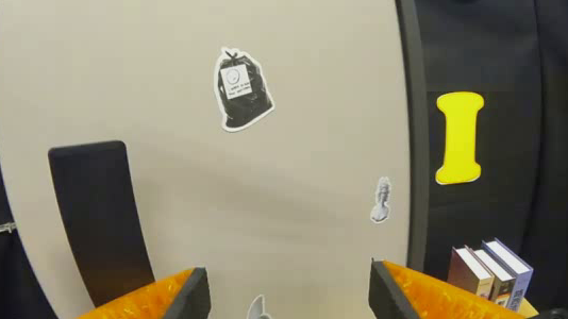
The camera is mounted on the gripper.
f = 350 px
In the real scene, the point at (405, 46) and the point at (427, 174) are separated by 16.5 cm, point to point.
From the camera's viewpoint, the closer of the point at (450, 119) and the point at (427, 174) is the point at (427, 174).
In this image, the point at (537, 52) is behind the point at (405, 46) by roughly 47.6 cm.
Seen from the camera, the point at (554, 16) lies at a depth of 70.9 cm.
